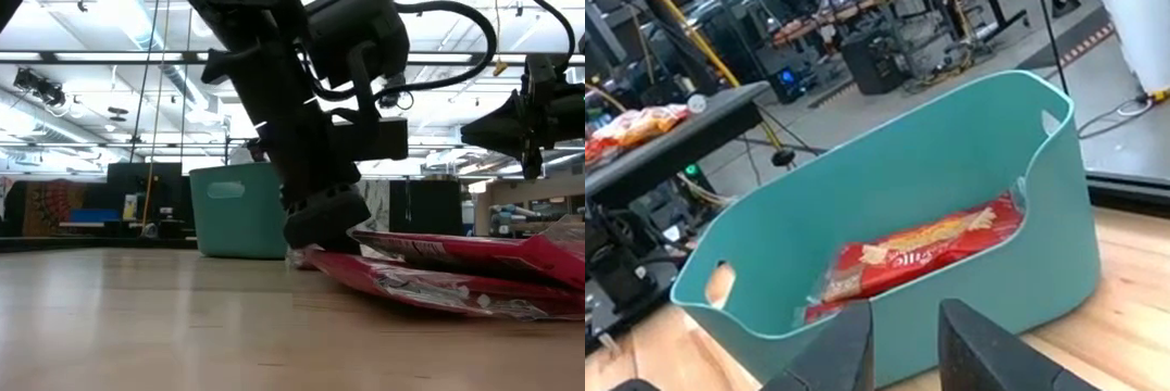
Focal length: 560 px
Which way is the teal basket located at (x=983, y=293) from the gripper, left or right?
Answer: Right.
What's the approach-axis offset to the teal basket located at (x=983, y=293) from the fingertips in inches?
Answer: Something like 7.9 inches.
